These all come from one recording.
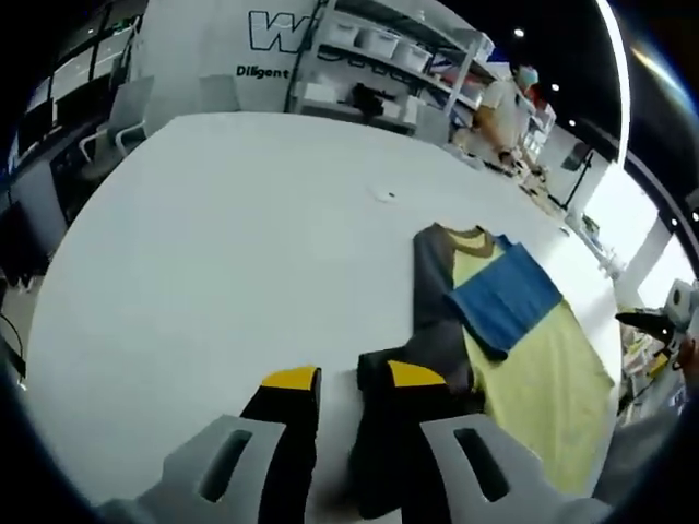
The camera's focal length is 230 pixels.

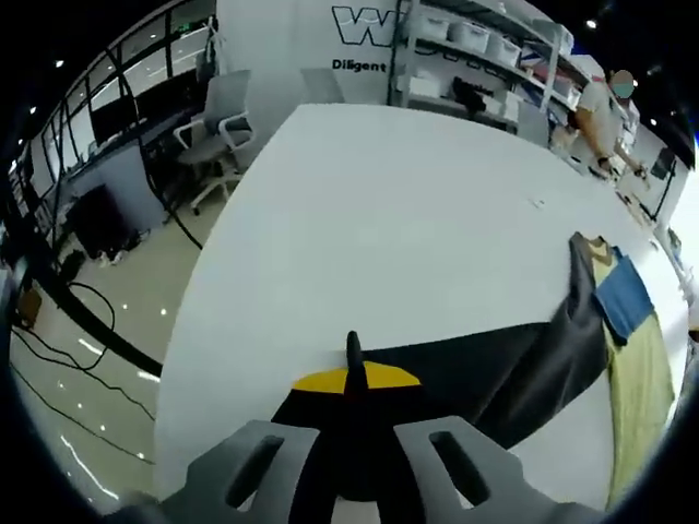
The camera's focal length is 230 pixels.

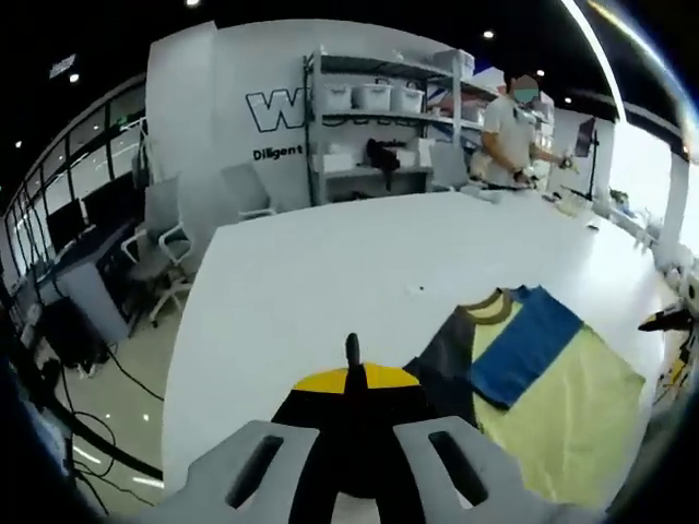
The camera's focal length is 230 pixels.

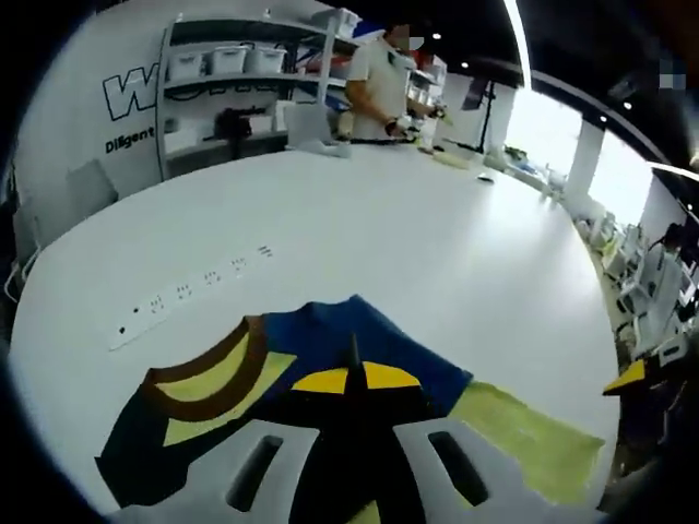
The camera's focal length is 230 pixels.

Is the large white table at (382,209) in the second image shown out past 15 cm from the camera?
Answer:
Yes
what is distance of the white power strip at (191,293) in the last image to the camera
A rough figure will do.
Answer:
22 cm
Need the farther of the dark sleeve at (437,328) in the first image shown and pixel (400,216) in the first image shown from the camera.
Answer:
Pixel (400,216) in the first image shown
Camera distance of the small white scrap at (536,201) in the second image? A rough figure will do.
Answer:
30 cm
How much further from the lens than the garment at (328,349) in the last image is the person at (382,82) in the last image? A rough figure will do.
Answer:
82 cm
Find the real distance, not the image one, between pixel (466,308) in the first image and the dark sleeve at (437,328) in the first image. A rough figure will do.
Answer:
5 cm
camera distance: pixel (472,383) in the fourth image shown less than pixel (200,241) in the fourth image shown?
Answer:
Yes
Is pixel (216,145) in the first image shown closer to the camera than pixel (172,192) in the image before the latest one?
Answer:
Yes
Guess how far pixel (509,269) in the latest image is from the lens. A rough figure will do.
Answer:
34 cm
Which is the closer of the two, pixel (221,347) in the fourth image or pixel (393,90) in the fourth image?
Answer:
Pixel (221,347) in the fourth image
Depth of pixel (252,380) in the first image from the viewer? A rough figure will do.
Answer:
12 cm
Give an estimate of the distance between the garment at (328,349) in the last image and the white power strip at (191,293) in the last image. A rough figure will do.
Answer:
18 cm
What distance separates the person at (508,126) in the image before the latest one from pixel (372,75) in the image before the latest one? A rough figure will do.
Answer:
176 cm
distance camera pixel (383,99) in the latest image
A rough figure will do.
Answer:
106 cm
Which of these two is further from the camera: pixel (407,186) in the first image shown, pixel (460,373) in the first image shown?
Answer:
Pixel (407,186) in the first image shown
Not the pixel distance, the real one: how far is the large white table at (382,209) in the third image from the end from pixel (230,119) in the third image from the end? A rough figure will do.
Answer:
139 cm
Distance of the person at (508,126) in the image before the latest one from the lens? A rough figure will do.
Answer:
110 cm
